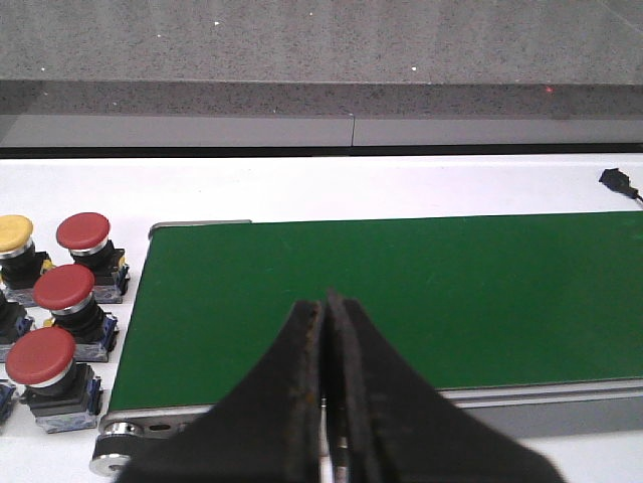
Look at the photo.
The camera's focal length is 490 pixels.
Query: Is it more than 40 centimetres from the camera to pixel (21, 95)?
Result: yes
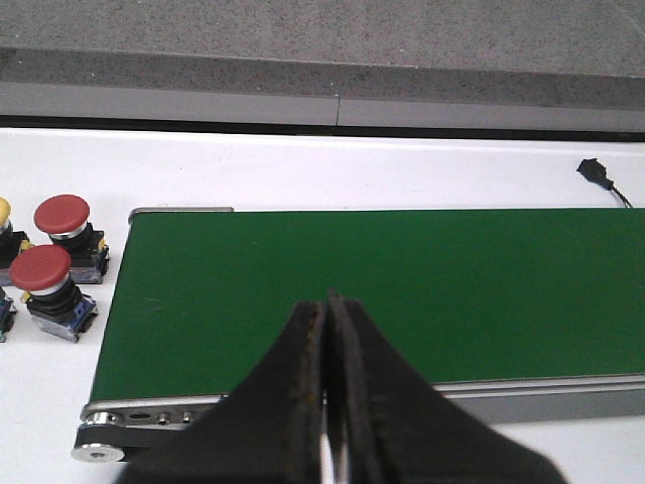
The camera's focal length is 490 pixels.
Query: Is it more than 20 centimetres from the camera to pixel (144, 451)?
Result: yes
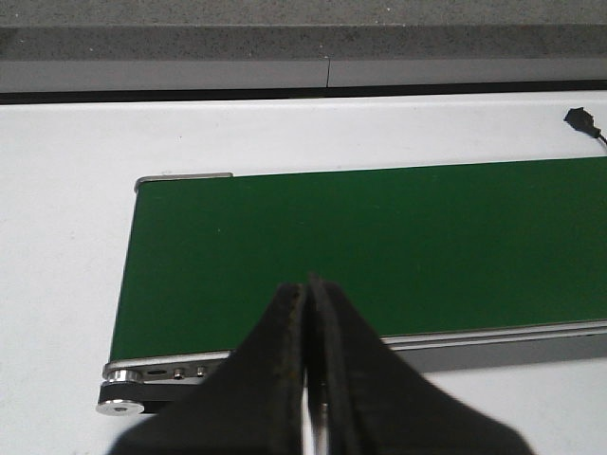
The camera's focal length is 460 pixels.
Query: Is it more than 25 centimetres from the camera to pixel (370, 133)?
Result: yes
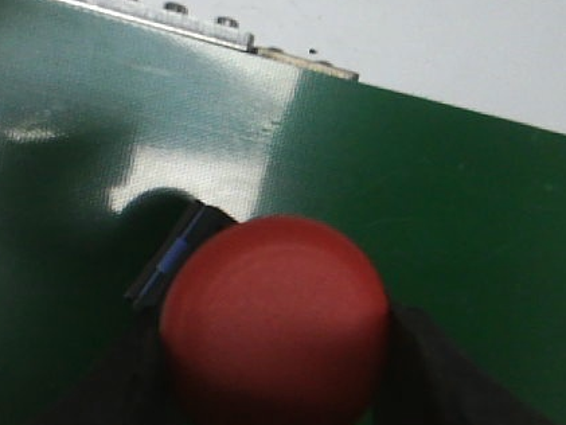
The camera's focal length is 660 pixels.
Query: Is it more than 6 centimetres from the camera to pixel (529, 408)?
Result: yes
